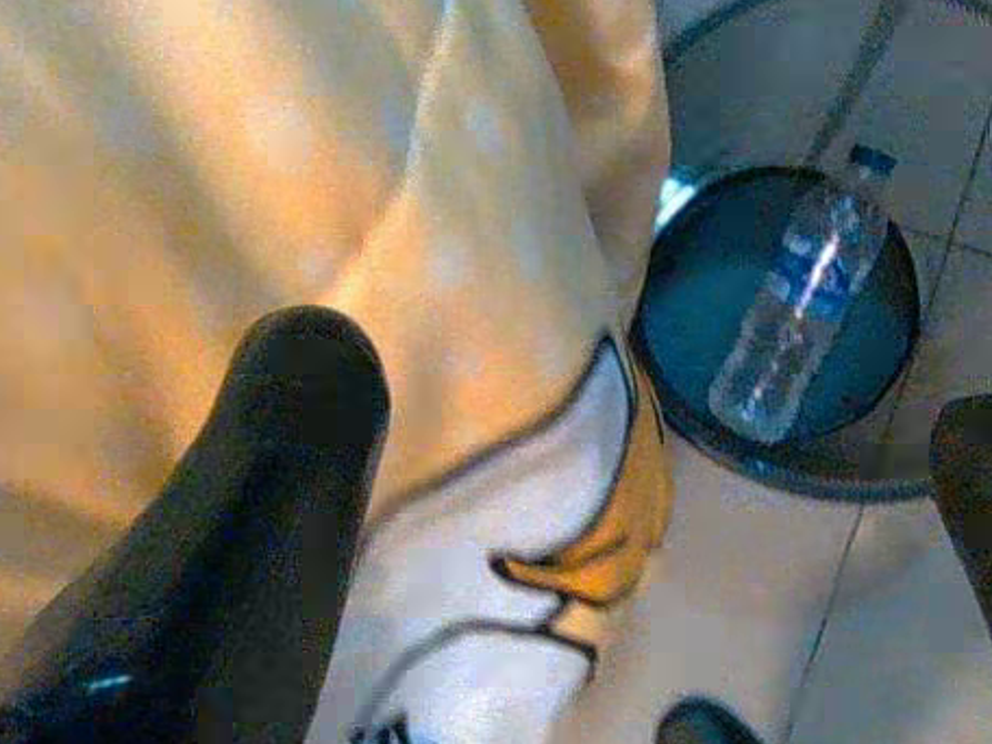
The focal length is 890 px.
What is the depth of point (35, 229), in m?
0.119
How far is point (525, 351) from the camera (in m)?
0.187
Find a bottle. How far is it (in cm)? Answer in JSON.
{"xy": [834, 236], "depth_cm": 56.4}
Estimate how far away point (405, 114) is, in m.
0.151
